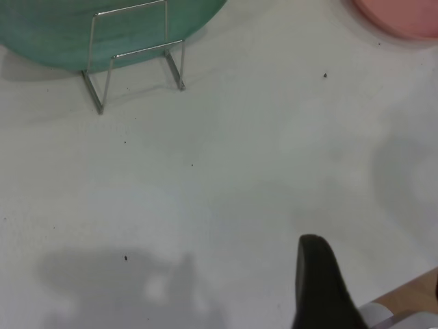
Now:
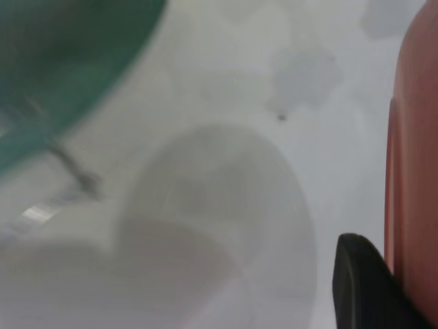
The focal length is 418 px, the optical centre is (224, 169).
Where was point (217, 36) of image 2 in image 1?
[276, 46]
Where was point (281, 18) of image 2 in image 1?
[318, 42]
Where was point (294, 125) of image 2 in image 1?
[313, 103]
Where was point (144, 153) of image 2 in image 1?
[222, 99]
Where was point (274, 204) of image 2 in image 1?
[291, 145]
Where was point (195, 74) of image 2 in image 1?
[259, 63]
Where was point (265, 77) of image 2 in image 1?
[301, 73]
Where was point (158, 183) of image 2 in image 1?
[226, 116]
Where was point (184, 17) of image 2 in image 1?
[260, 32]
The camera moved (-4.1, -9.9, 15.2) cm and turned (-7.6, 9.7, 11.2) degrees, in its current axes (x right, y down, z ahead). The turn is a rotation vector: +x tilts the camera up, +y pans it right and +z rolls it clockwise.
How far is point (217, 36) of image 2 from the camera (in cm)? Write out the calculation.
In image 1: (276, 46)
Lens distortion: small
With the camera's turn undone = (276, 46) rotated by (7.6, -9.7, -11.2) degrees = (174, -18)
Parallax in y = -18 - 36 = -54 px
Pixels from centre = -18 - 169 = -187 px
Depth = (focal length * move down - pixels from centre * move ahead) / parallax = (418 * (-9.9) - (-187) * 15.2) / (-54) = (-4138.2 - (-2842.4)) / (-54) = -1295.8 / (-54) = 24.0 cm
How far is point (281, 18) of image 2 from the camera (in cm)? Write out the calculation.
In image 1: (318, 42)
Lens distortion: small
With the camera's turn undone = (318, 42) rotated by (7.6, -9.7, -11.2) degrees = (216, -28)
Parallax in x = 216 - 281 = -65 px
Pixels from centre = 216 - 224 = -8 px
Depth = (focal length * move right - pixels from centre * move ahead) / parallax = (418 * (-4.1) - (-8) * 15.2) / (-65) = (-1713.8 - (-121.6)) / (-65) = -1592.2 / (-65) = 24.5 cm
